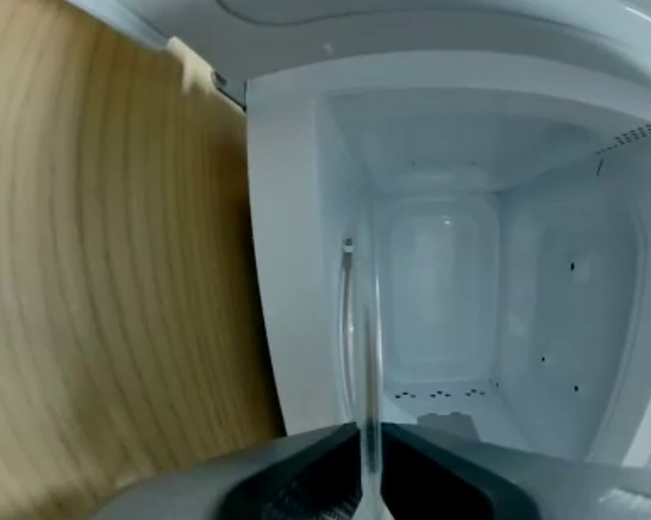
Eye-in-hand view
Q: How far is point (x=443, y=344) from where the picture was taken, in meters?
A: Approximately 0.329 m.
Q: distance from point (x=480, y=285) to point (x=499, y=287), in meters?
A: Close to 0.028 m.
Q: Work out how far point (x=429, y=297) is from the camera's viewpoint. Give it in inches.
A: Depth: 13.0 in.
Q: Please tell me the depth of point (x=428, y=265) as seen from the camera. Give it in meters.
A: Maybe 0.329 m.
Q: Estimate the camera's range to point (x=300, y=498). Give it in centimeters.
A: Somewhere near 5.5 cm.
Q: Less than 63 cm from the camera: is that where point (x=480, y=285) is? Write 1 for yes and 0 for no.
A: 1
